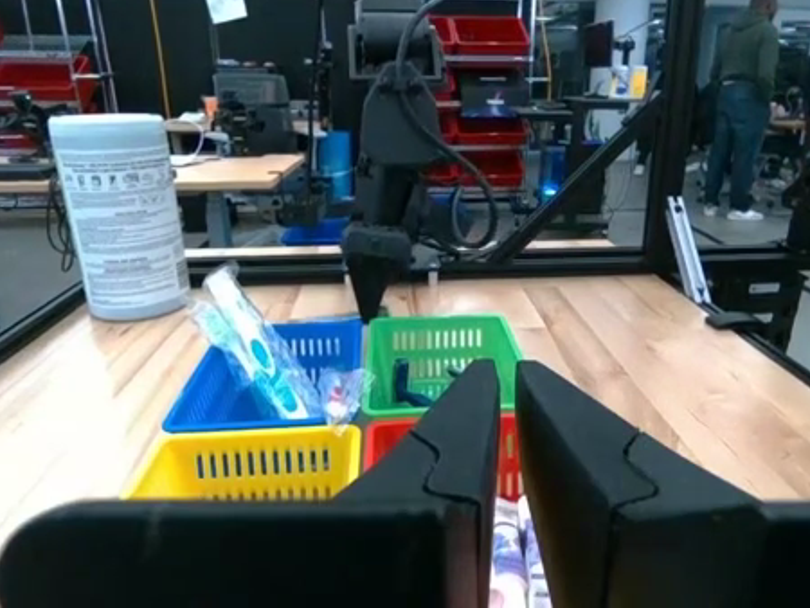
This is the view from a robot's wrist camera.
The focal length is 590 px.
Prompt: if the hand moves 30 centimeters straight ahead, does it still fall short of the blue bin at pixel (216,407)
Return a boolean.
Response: false

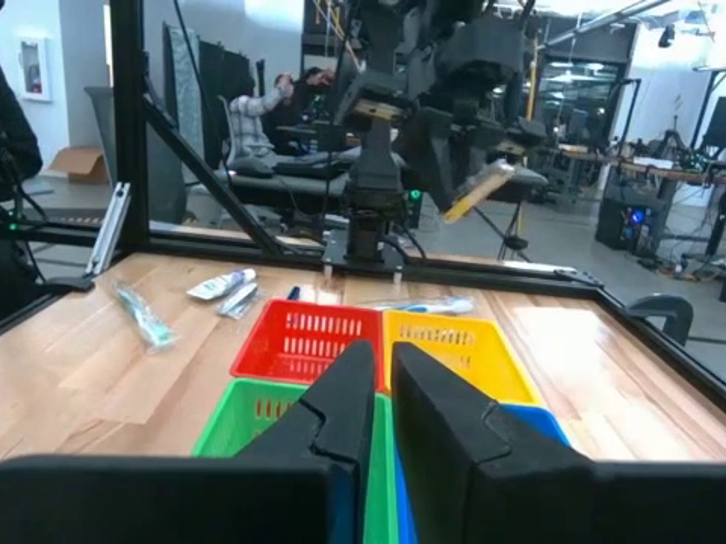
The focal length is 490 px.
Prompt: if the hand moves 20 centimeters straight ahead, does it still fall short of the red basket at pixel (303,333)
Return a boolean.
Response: true

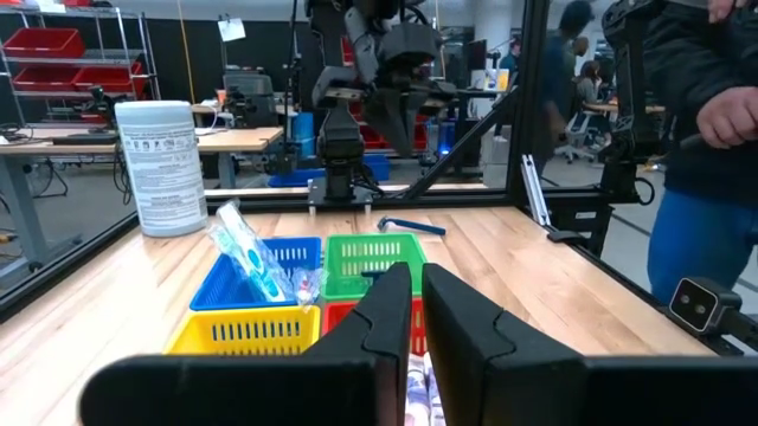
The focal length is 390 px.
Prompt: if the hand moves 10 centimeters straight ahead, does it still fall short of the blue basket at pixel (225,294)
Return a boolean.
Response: true

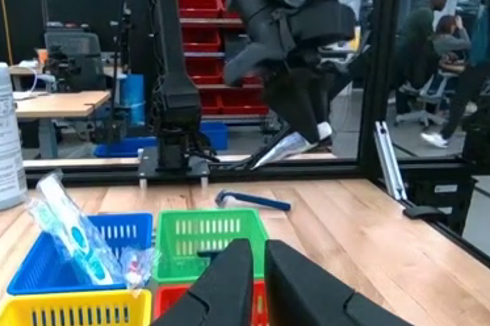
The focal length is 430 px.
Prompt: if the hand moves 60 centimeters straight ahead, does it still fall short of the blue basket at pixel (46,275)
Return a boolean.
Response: false

